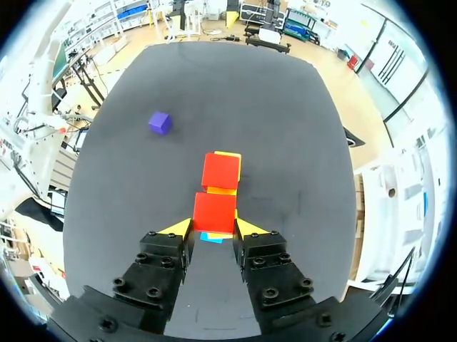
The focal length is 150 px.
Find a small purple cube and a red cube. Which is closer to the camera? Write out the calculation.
Small purple cube: at (161, 122), depth ~ 24.8 cm
Red cube: at (213, 208), depth ~ 10.9 cm
Comparison: 10.9 < 24.8
Answer: red cube
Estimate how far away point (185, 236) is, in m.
0.084
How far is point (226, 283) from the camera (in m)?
0.188
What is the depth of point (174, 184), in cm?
24.2
